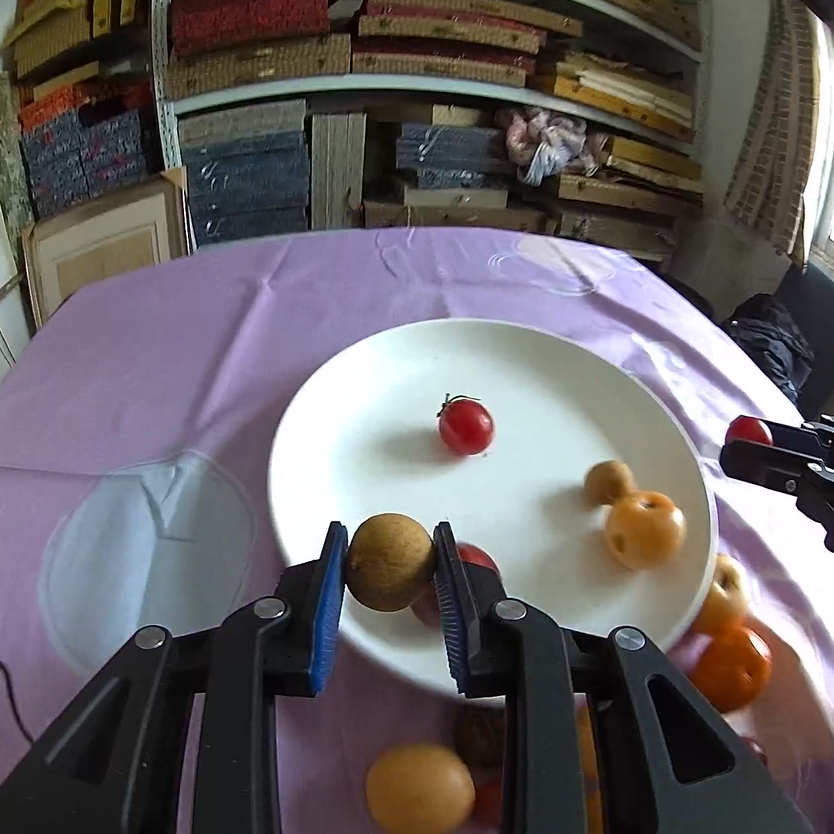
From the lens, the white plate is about 26.1 centimetres away.
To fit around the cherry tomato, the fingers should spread 3.4 centimetres.
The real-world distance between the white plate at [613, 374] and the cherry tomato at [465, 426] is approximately 13.5 centimetres.
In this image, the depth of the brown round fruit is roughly 10.2 centimetres.
